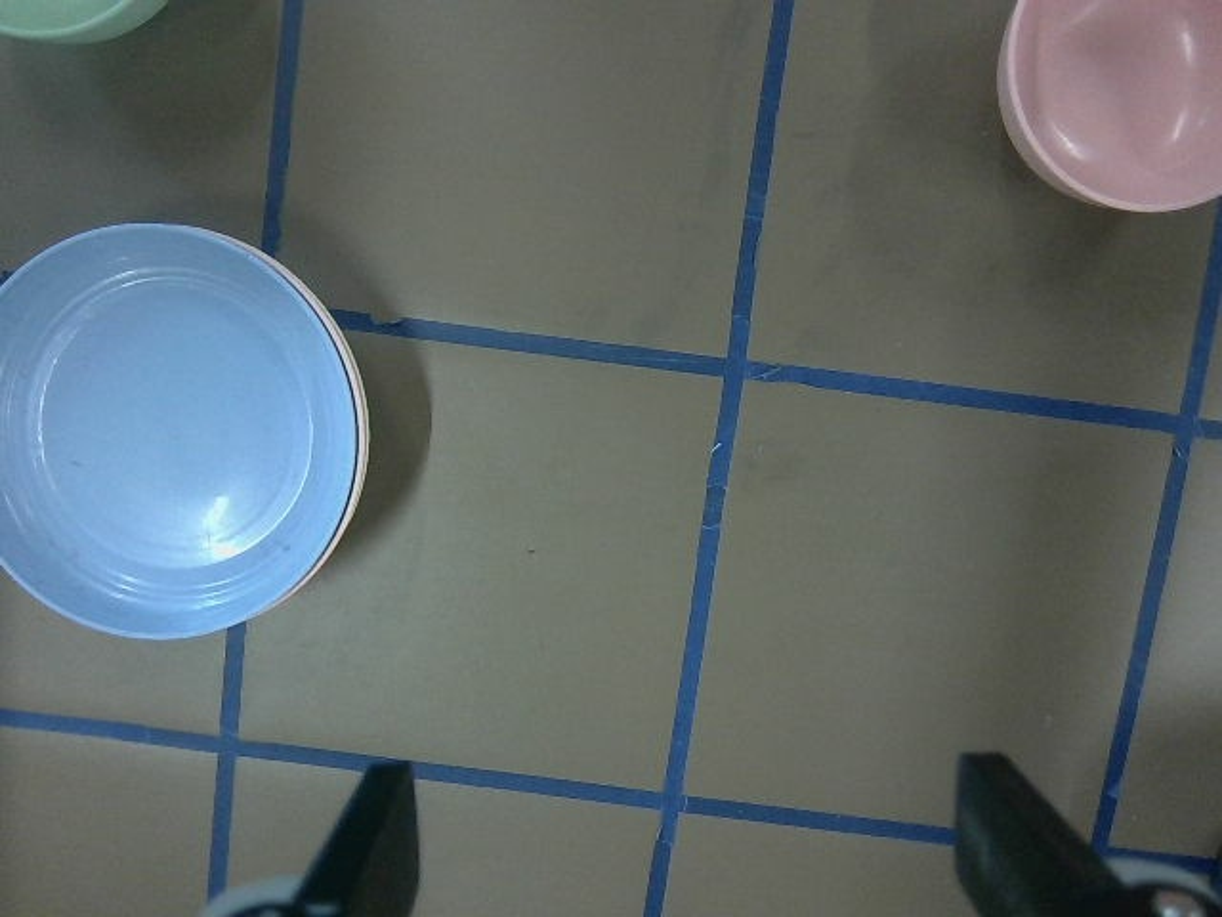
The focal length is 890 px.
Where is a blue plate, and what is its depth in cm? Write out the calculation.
Pixel: (180, 457)
Edges: (179, 228), (179, 635)
Apparent size = 635 - 228 = 407 px
Physical size ≈ 20.0 cm
Depth = focal length · physical size / apparent size = 890 · 20.0 / 407 = 43.7 cm
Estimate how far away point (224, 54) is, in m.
0.45
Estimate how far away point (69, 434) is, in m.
0.46
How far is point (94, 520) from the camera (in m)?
0.47
